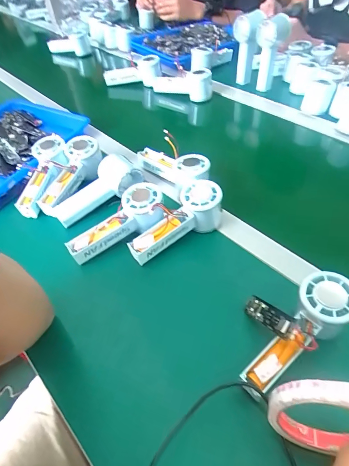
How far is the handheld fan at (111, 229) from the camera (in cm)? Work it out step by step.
Edges: (72, 257), (161, 191)
Physical size ~ 15.8 cm
Size in the image = sqrt((161 - 72)**2 + (257 - 191)**2) = 111 px
Focal length ~ 310 px
Distance from the camera = focal length * physical size / size in the image = 310 * 15.8 / 111 = 44.1 cm
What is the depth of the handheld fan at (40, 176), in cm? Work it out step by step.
Edges: (60, 136), (18, 211)
Physical size ~ 14.5 cm
Size in the image = sqrt((60 - 18)**2 + (211 - 136)**2) = 86 px
Distance from the camera = focal length * physical size / size in the image = 310 * 14.5 / 86 = 52.3 cm
